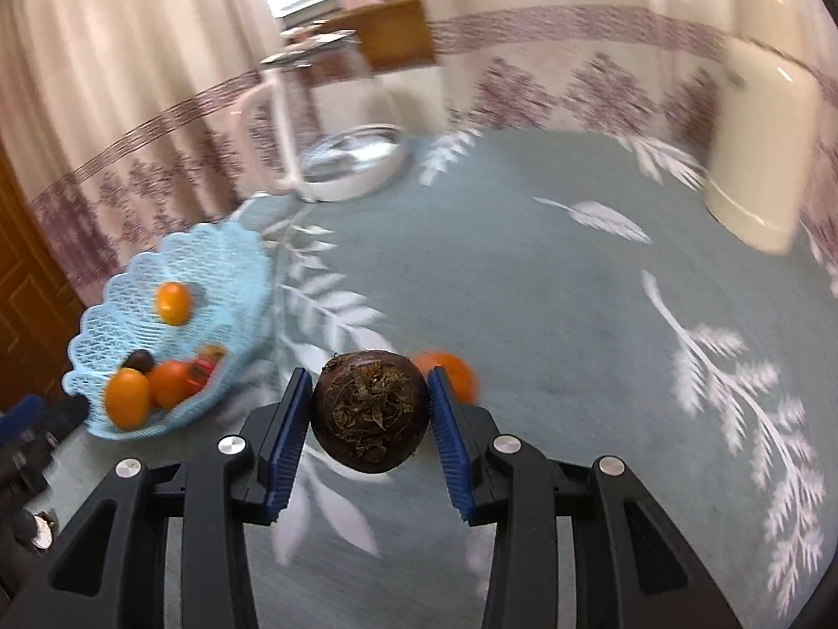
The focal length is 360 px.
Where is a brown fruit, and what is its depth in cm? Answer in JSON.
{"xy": [370, 404], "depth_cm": 10.3}
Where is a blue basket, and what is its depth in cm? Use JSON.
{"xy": [222, 262], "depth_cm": 31.5}
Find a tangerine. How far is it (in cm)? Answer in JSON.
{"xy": [173, 299], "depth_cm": 28.8}
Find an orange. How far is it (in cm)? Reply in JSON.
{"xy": [464, 383], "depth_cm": 17.2}
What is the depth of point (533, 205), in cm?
29.8
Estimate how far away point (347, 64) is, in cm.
33.8
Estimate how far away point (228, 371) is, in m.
0.194
